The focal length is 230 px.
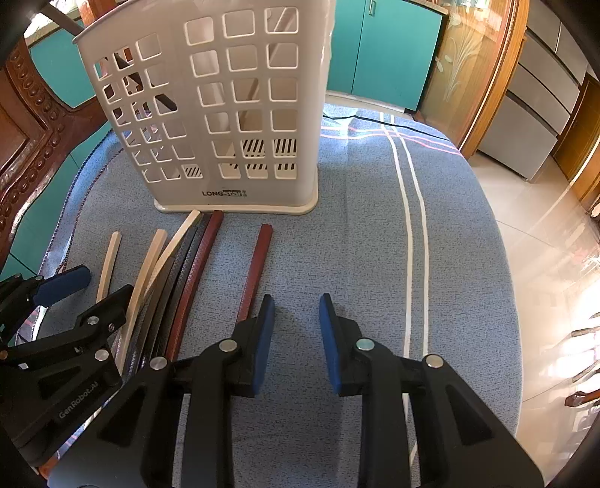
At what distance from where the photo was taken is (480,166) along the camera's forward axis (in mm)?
1027

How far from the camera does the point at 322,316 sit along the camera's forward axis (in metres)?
0.11

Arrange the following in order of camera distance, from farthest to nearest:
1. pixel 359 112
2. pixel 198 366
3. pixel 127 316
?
pixel 359 112 > pixel 127 316 > pixel 198 366

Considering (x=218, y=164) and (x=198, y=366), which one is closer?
(x=198, y=366)

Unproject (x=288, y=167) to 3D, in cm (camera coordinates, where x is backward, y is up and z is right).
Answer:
(-13.9, 4.8, -0.5)

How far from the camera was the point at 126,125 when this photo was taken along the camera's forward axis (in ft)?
0.33

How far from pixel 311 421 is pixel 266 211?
142 mm

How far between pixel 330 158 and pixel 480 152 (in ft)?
5.36

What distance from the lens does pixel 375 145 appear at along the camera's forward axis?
0.20 metres

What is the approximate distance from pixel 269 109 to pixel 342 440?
17.9 cm

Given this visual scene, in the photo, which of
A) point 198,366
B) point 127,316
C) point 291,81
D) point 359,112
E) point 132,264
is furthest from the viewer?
point 359,112

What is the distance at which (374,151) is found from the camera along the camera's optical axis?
0.20 meters

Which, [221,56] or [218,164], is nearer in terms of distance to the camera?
[221,56]

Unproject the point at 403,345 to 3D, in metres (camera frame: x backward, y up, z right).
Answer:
(-0.115, -0.058, 0.062)

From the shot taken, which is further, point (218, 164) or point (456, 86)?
point (456, 86)

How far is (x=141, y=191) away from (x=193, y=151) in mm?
97

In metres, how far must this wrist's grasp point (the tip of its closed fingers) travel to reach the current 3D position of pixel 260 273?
0.03

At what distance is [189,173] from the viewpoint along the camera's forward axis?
0.14 meters

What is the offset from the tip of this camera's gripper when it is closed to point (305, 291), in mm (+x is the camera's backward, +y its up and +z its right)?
(-9, 8, 4)

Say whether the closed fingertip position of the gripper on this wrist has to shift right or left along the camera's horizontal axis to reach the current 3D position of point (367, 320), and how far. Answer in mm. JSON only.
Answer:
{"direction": "right", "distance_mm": 41}

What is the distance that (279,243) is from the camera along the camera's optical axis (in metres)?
0.16

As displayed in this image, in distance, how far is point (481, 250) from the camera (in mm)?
140

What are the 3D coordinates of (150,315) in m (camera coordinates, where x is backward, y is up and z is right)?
(-0.123, -0.045, -0.094)

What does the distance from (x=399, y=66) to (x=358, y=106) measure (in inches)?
15.07

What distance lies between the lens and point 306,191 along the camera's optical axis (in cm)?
15.8

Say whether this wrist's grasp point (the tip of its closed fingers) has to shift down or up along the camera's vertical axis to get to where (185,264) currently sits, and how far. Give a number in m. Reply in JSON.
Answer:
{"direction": "up", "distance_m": 0.023}

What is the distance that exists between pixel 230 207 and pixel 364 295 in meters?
0.12
